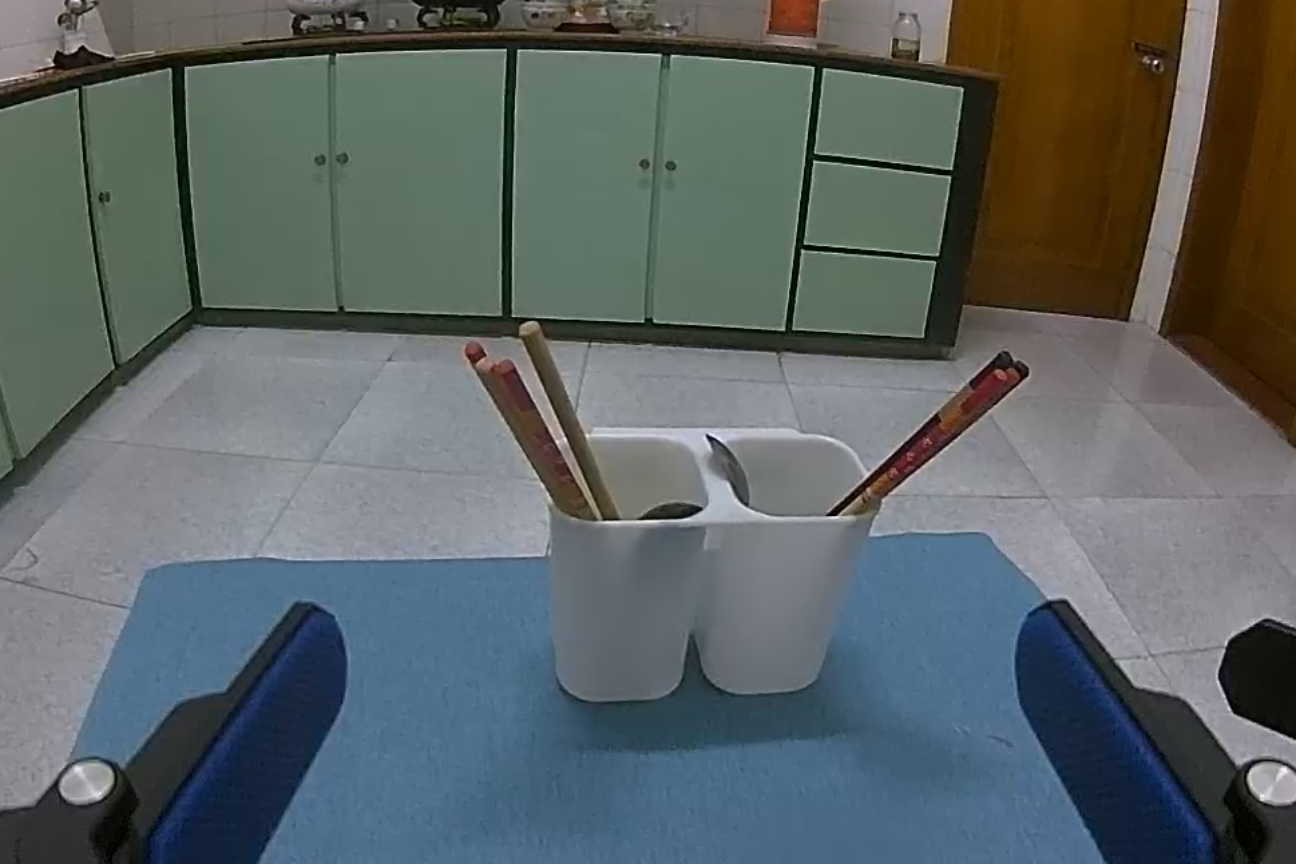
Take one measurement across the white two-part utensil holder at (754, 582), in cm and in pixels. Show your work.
Real span ~ 14.1 cm
Edge pixels: (550, 565), (855, 565)
Span in pixels = 855 - 550 = 305 px
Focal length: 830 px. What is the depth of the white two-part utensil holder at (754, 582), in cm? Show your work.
Distance from the camera = focal length * real span / span in pixels = 830 * 14.1 / 305 = 38.4 cm
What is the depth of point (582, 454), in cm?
31.6
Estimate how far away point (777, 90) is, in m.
1.876
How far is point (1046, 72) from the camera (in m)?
2.369
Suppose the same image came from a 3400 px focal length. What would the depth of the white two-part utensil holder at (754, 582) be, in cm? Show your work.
Distance from the camera = focal length * real span / span in pixels = 3400 * 14.1 / 305 = 157.2 cm
